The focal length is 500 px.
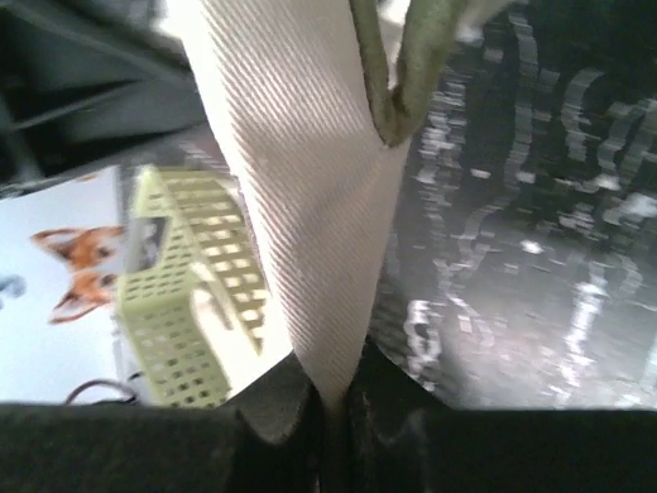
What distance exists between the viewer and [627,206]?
0.216m

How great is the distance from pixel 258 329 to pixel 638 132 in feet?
0.819

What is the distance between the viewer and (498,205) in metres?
0.265

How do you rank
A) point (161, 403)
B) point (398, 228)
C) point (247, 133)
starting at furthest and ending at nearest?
point (161, 403)
point (398, 228)
point (247, 133)

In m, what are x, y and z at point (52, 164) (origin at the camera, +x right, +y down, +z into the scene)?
(-0.106, -0.031, 0.194)

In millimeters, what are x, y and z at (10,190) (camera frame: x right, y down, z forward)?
(-125, -22, 199)

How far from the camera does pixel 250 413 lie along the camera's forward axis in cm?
7.5

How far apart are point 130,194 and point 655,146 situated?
0.621 metres

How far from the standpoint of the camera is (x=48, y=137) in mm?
192

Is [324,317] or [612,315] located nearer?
[324,317]

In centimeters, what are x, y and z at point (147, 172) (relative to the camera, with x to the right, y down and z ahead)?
(-14.5, -5.9, 40.3)

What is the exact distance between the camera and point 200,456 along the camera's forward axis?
31 mm

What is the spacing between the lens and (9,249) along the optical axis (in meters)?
0.688

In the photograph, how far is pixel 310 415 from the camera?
0.074 meters

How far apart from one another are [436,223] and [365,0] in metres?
0.229

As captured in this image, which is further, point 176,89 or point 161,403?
point 161,403

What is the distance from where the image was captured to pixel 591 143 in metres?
0.224

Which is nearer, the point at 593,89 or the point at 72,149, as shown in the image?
the point at 72,149

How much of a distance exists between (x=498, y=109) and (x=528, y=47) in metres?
0.032

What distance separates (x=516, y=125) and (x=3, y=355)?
764mm

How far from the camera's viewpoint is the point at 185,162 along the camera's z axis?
510mm

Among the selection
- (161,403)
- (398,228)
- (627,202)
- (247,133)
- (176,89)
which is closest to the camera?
(247,133)
